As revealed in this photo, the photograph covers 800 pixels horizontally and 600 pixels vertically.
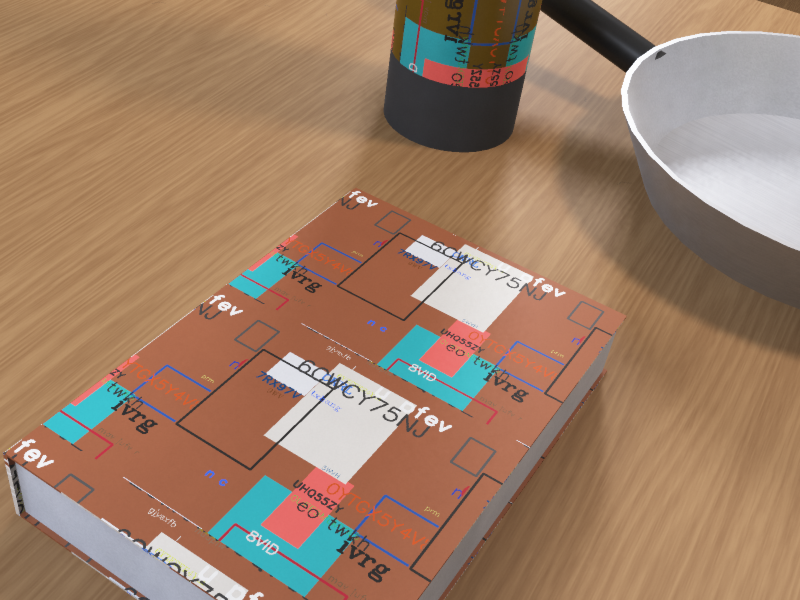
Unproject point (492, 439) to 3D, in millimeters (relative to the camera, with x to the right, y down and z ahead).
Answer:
(32, 48, 343)

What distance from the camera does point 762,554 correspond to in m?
0.360

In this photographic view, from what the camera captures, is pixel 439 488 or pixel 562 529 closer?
pixel 439 488

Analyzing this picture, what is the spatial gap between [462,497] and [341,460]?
4.2 cm

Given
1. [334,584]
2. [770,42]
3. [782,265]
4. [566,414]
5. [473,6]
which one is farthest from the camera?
[770,42]

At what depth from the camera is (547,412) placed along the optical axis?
35.6 centimetres

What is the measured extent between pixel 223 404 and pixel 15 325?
117mm

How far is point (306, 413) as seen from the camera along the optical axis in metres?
0.342

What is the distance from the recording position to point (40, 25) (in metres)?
0.595

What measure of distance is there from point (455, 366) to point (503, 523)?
0.059 m

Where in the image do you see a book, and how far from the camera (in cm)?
(321, 420), 34.1 cm

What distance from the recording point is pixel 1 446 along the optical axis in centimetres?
35.7

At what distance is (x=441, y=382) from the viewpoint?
36.1 cm

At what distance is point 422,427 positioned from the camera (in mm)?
344

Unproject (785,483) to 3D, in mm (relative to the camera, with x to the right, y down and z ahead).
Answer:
(151, 72, 388)

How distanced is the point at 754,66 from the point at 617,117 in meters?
0.092

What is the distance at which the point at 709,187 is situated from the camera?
53.8 cm

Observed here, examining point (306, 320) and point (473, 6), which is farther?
point (473, 6)
